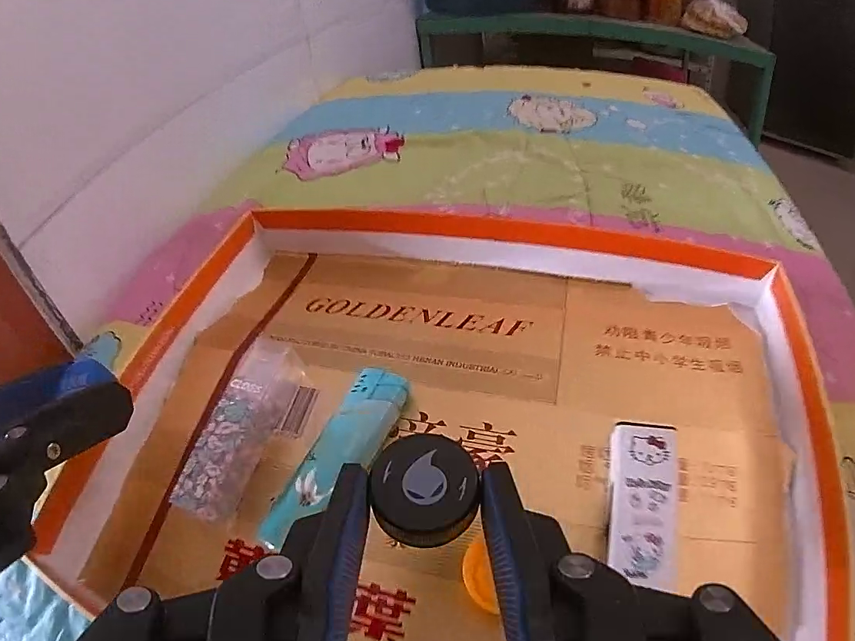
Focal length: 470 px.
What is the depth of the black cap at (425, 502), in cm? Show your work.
True span ≈ 3.0 cm
Edges: (419, 434), (429, 546)
Span in the image = √((429 - 419)² + (546 - 434)²) = 112 px
Depth = focal length · true span / span in the image = 470 · 3.0 / 112 = 12.6 cm
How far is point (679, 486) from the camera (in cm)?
15.5
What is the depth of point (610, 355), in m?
0.200
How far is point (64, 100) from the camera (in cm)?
21.3
